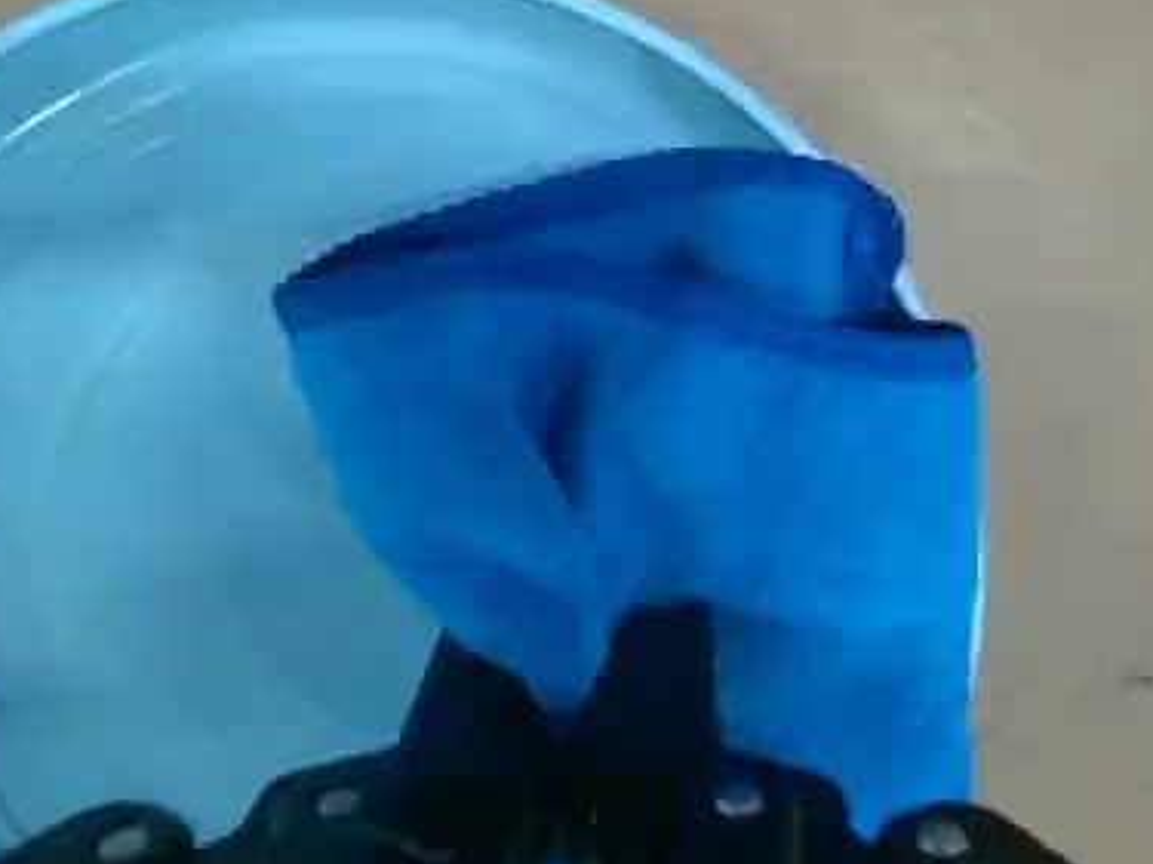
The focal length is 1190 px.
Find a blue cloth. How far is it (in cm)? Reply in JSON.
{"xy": [616, 388], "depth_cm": 14.1}
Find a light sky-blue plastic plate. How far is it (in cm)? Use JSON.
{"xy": [26, 567], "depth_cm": 19.8}
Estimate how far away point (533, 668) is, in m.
0.128
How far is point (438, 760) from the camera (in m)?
0.111
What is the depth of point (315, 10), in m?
0.182
